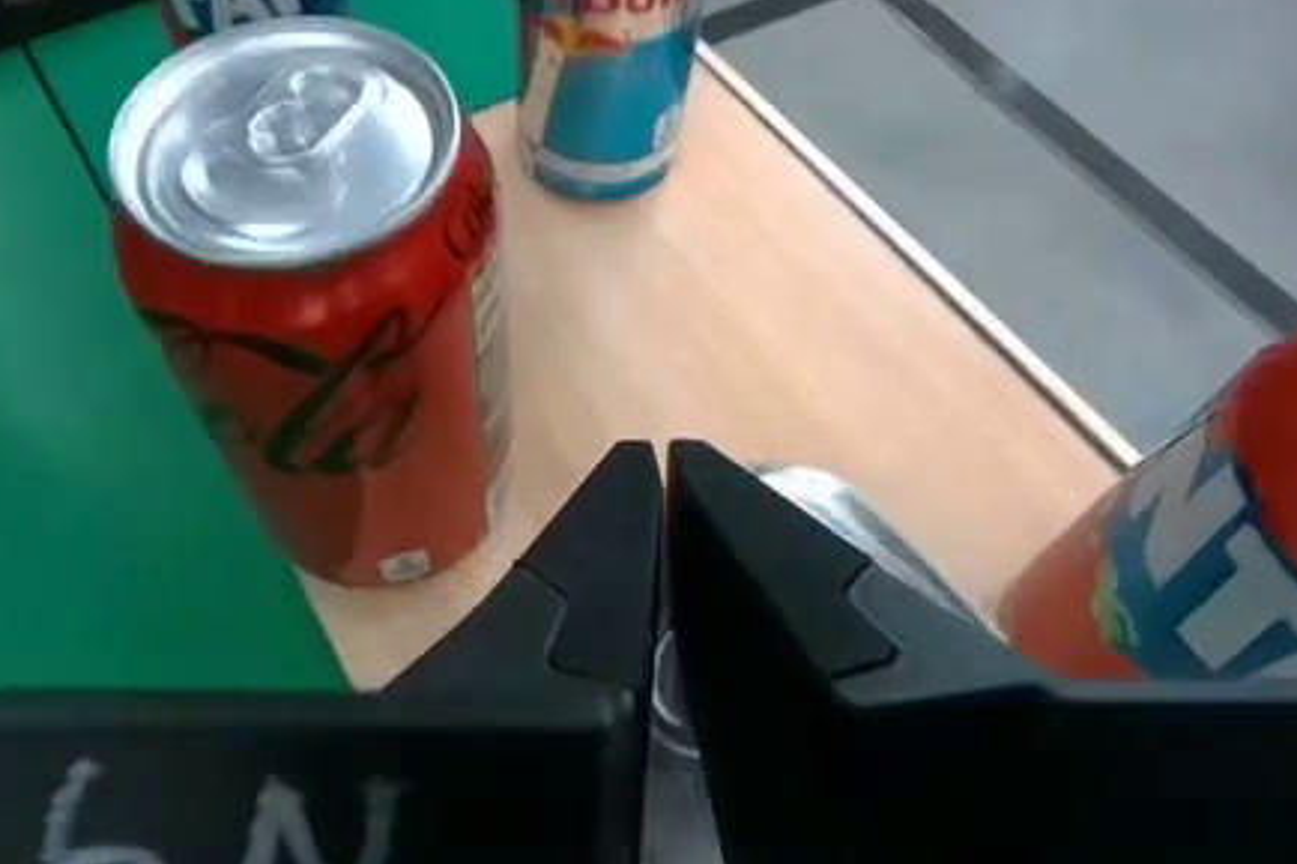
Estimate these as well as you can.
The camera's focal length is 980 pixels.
How wide should I open the fingers to get around the orange-red can seen at (297, 153)?
[a] 0.057 m
[b] 0.028 m
[c] 0.119 m
[d] 0.013 m
Answer: a
Camera-to-orange-red can seen at (297, 153) range?
[a] 0.151 m
[b] 0.074 m
[c] 0.106 m
Answer: a
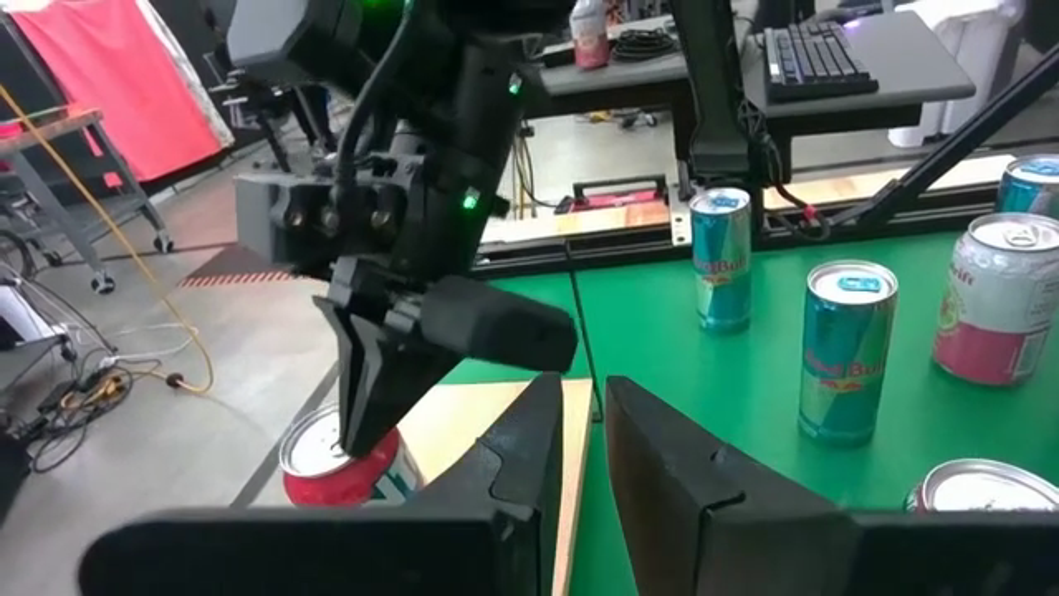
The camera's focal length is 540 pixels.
How wide should I open the fingers to get around the blue-silver can seen at (718, 204)?
[a] 0.024 m
[b] 0.223 m
[c] 0.106 m
[d] 0.051 m
Answer: d
Camera-to-blue-silver can seen at (718, 204) range?
[a] 0.478 m
[b] 0.291 m
Answer: a
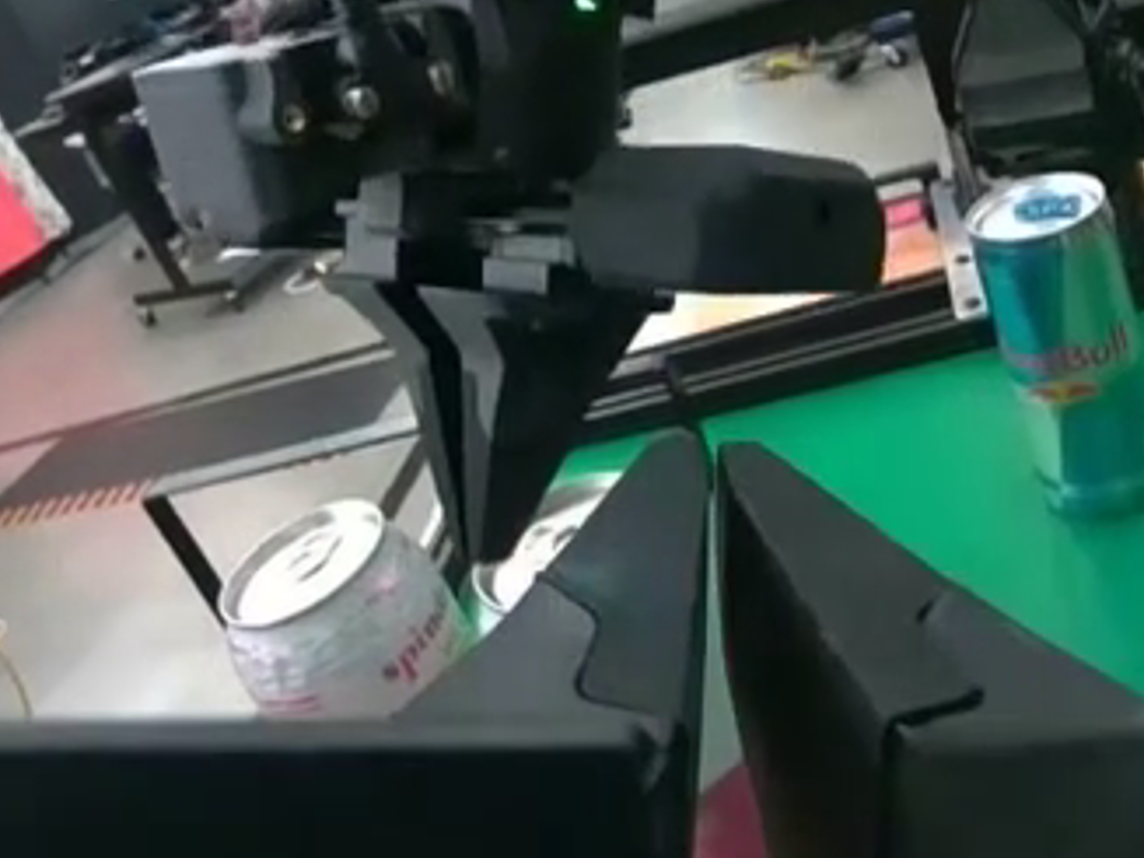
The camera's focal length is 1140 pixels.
How wide should I open the fingers to get around the blue-and-silver Red Bull can seen at (1040, 225)?
[a] 0.152 m
[b] 0.088 m
[c] 0.261 m
[d] 0.051 m
Answer: d
Camera-to-blue-and-silver Red Bull can seen at (1040, 225) range?
[a] 0.714 m
[b] 0.417 m
[c] 1.220 m
Answer: b
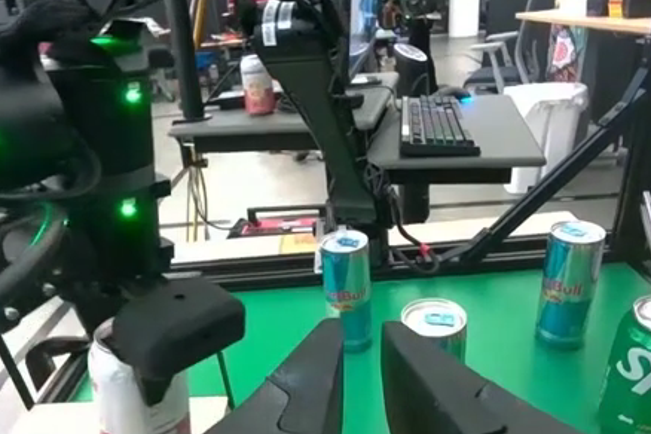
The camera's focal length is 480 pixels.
Camera-to-blue-silver can seen at (575, 237) range?
[a] 0.869 m
[b] 0.481 m
Answer: b
